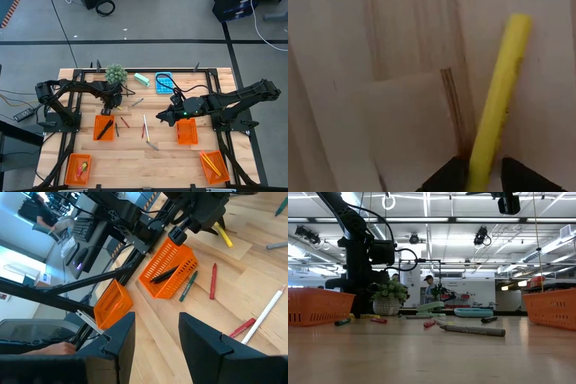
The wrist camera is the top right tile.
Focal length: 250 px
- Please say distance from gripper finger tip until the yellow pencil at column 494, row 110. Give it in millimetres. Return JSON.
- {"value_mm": 31}
